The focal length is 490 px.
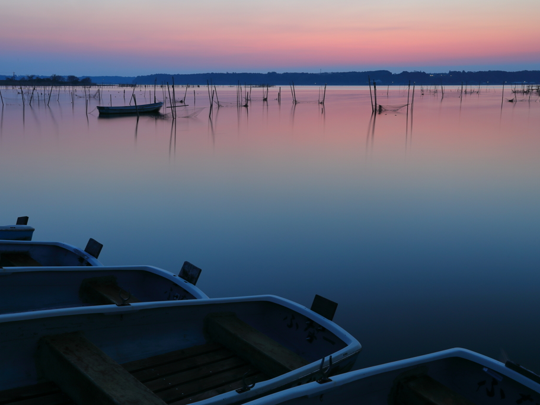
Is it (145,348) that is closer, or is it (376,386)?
(376,386)

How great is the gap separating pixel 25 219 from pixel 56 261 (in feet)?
3.65

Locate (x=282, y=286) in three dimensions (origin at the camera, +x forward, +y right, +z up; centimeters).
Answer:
(489, 12, -84)

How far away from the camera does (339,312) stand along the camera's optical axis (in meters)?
4.37

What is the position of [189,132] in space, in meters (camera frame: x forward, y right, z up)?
(20.17, -3.33, 2.91)

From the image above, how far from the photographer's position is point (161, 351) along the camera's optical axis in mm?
2979

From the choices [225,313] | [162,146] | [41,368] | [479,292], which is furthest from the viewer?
[162,146]

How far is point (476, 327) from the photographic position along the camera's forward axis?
4.09 meters

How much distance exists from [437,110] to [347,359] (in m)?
34.7

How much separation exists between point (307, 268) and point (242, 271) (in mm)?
719

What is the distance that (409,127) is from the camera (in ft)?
73.6

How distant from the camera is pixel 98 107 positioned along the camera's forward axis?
2781 cm

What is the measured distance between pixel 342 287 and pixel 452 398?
8.08 ft

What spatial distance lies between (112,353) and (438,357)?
6.01 feet

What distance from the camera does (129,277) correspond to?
402cm

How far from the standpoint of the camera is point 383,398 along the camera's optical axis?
2.41m

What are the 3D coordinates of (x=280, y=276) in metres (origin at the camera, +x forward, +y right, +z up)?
(5.11, 0.11, -0.78)

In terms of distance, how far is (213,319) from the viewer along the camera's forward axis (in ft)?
10.4

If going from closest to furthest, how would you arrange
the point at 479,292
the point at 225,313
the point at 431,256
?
the point at 225,313 < the point at 479,292 < the point at 431,256

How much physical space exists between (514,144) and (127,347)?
53.4 feet

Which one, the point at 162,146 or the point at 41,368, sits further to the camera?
the point at 162,146

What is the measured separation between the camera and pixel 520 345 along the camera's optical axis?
12.6 ft

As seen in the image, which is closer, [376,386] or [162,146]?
[376,386]
